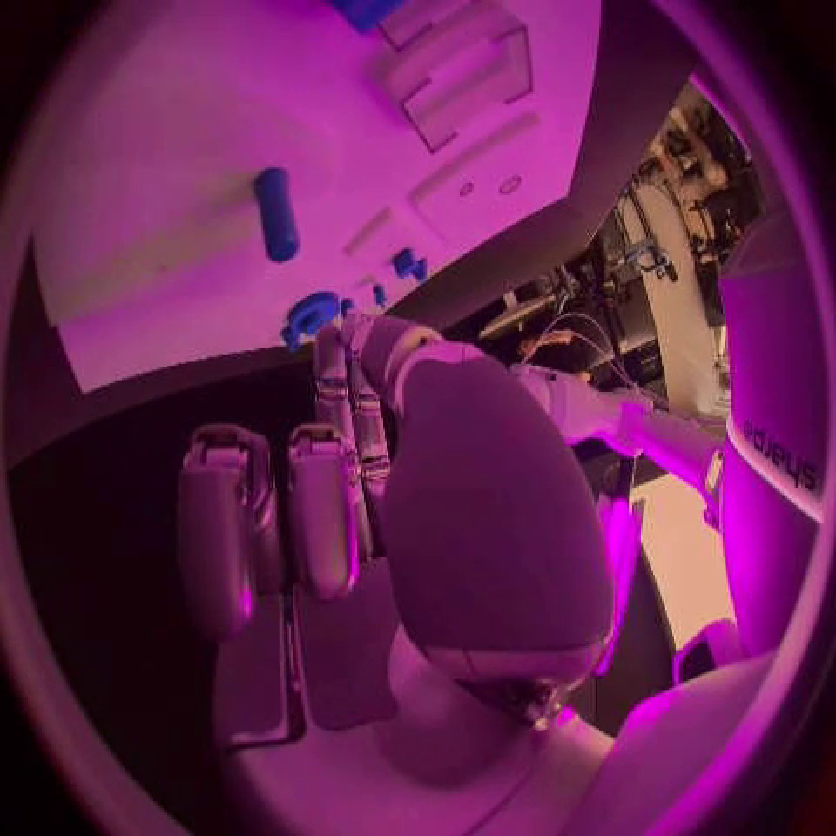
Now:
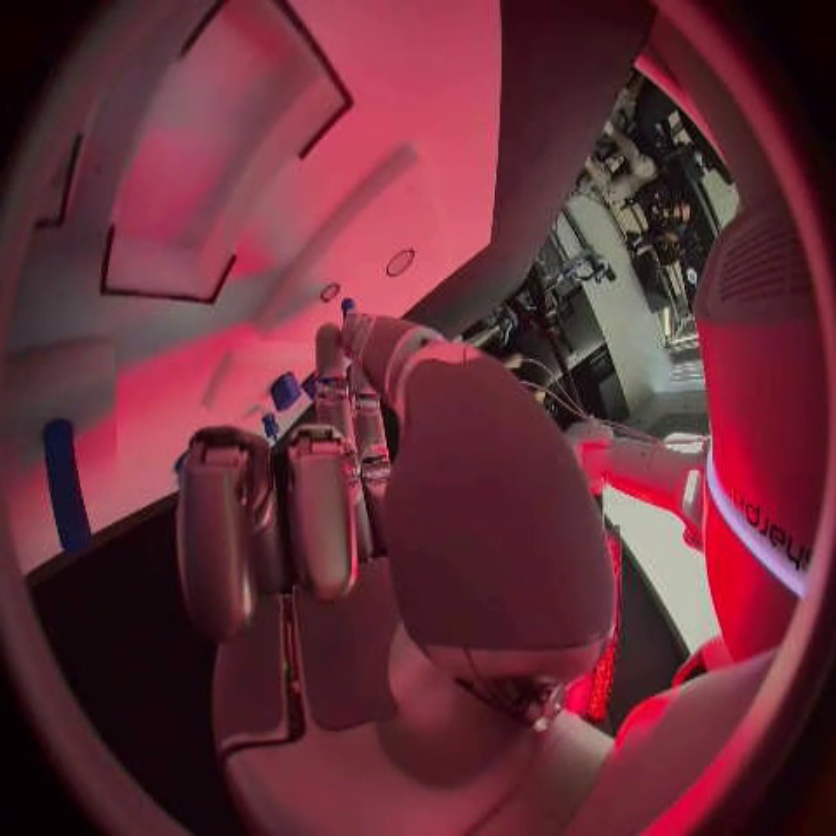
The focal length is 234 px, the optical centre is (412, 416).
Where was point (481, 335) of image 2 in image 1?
[533, 302]
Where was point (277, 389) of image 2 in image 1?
[401, 258]
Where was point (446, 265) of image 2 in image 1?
[534, 203]
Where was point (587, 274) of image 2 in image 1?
[648, 265]
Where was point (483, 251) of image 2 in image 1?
[561, 202]
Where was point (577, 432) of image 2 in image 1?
[619, 395]
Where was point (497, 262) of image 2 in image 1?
[569, 216]
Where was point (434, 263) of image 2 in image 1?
[527, 198]
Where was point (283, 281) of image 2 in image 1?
[446, 167]
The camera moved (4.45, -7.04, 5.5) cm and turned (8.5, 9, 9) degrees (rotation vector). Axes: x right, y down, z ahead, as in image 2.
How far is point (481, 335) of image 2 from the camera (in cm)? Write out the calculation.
Match in image 1: (533, 302)
Lens distortion: too large to triangulate
Estimated depth ≈ 161.5 cm
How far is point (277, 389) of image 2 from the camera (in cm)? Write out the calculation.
Match in image 1: (401, 258)
Lens distortion: too large to triangulate
Estimated depth ≈ 16.7 cm
